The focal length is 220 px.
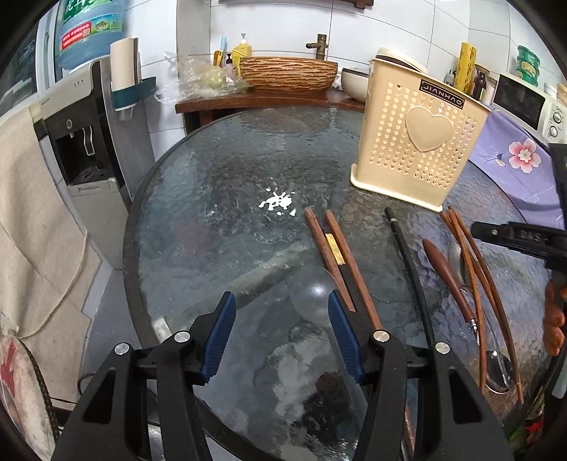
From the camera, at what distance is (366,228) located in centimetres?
20.5

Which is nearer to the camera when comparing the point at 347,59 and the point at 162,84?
the point at 162,84

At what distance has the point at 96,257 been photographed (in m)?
0.765

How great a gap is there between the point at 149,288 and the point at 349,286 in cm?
15.8

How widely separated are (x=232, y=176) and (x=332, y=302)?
20.5cm

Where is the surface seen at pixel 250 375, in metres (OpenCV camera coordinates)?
(-0.020, 0.084, 0.113)

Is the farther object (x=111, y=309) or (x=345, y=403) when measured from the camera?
(x=111, y=309)

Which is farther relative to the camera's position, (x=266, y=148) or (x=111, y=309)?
(x=111, y=309)

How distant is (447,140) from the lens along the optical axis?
16.6 centimetres

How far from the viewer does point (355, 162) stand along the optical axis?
11.93 inches

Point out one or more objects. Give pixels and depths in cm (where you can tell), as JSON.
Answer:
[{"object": "cream holder", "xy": [414, 141], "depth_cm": 18.5}, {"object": "wood-handled spoon", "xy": [442, 269], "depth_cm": 15.9}, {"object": "clear spoon", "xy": [312, 290]}, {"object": "black chopstick", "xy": [407, 255], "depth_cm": 17.8}]

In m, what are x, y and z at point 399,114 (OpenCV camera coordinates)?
(0.118, -0.126, 0.172)

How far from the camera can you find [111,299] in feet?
2.585

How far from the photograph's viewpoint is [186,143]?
33.1cm

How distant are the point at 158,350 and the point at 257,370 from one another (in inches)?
2.93

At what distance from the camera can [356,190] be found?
24.9cm

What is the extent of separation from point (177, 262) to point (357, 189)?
0.214m

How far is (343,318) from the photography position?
8.7 centimetres
